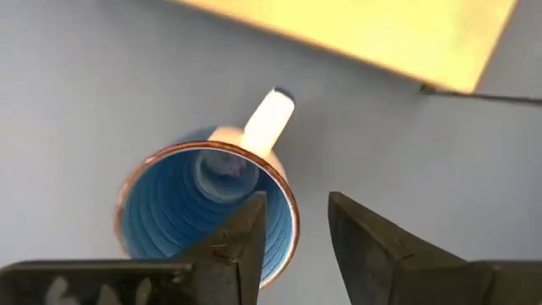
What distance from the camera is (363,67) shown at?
0.212 m

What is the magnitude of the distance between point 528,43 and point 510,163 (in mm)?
99

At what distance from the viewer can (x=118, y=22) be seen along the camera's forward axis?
0.643 feet

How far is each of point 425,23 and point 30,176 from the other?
315 mm

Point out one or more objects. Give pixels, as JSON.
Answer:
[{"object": "coffee mugs", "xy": [207, 211]}]

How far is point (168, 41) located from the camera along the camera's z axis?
0.201m

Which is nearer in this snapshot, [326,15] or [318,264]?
[326,15]

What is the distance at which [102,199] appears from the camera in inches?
9.22

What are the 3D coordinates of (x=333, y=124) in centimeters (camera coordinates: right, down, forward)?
(4.9, -2.5, 22.4)

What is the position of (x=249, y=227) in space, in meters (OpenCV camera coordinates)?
(-0.006, 0.019, 0.073)

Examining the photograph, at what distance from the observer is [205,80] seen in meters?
0.210

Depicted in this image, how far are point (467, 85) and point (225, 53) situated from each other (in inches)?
6.54

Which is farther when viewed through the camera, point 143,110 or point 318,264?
point 318,264

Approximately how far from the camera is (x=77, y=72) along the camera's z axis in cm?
20.4

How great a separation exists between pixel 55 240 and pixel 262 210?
0.825ft

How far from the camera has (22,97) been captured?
20.8 cm

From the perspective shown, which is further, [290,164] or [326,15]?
[290,164]

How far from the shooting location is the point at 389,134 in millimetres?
228
